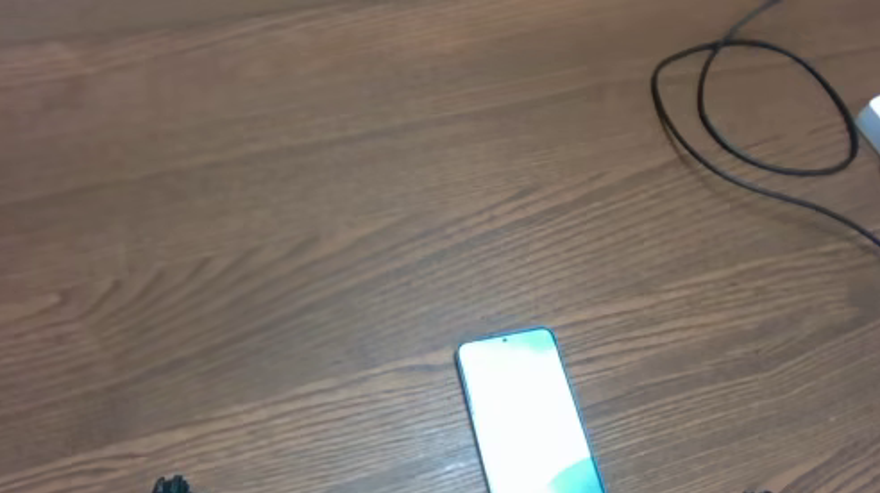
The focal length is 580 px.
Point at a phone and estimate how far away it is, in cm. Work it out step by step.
Location: (541, 470)
Edges: (482, 459), (583, 433)
Span in pixels = sqrt((583 - 482)^2 + (459 - 433)^2) = 104 px
Actual span: about 7.3 cm
Distance from the camera = focal length * actual span / span in pixels = 580 * 7.3 / 104 = 40.7 cm
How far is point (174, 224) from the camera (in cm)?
44.5
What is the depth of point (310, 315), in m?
0.426
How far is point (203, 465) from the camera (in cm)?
37.4
